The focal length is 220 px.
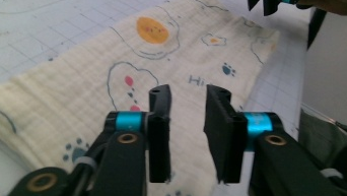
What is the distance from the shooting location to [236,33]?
282 millimetres

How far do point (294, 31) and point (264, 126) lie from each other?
33.4 cm

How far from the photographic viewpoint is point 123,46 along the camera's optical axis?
193 mm

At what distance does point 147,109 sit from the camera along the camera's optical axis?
16.9 cm

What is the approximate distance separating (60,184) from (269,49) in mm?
283

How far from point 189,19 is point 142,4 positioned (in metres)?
0.065

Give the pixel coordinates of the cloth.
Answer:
[103,73]

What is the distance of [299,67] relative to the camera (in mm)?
278

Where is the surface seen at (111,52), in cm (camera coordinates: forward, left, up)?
(18.2, 5.2, 3.8)

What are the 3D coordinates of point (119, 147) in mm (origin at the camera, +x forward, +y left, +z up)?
(64, 16, -15)

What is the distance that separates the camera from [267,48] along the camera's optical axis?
27.9 cm

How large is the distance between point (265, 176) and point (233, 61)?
0.633ft

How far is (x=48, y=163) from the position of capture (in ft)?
0.366

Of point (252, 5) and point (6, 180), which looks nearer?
point (6, 180)

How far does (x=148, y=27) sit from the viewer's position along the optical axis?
8.74 inches

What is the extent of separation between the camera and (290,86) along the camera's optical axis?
0.805ft

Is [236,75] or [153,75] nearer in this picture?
[153,75]

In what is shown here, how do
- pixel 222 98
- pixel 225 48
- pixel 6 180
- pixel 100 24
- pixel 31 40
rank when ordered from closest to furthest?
1. pixel 222 98
2. pixel 6 180
3. pixel 31 40
4. pixel 100 24
5. pixel 225 48
